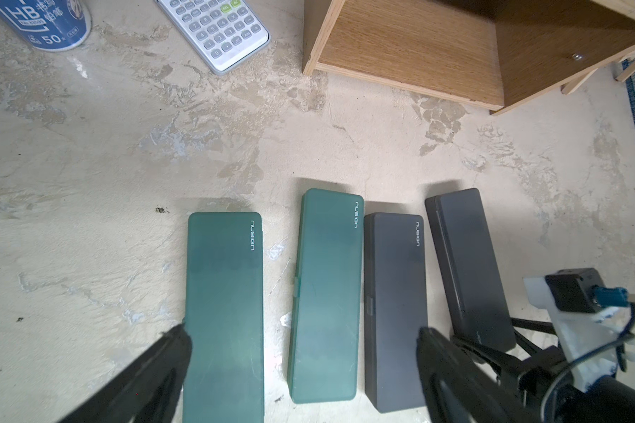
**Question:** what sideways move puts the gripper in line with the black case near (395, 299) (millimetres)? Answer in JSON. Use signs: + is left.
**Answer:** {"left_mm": -99}

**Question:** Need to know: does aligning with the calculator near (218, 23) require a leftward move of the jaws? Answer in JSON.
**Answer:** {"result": true}

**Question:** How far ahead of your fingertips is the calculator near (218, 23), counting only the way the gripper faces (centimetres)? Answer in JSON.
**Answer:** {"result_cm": 25.0}

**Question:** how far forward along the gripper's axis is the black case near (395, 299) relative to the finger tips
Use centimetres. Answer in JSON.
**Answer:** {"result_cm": 12.7}

